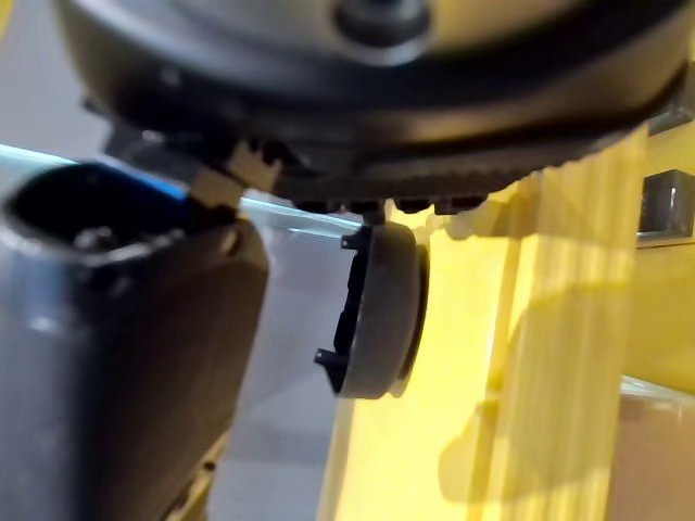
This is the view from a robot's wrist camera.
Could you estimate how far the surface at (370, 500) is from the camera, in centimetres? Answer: It's about 21.5 centimetres away.
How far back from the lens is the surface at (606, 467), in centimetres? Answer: About 8.6 centimetres.
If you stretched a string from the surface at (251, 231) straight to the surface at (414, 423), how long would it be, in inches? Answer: Somewhere around 5.8 inches.
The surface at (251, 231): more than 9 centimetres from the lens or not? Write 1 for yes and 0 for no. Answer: 0
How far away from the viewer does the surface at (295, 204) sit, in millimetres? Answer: I'd say 97 millimetres.
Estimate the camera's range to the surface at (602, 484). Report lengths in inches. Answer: 3.3 inches from the camera.
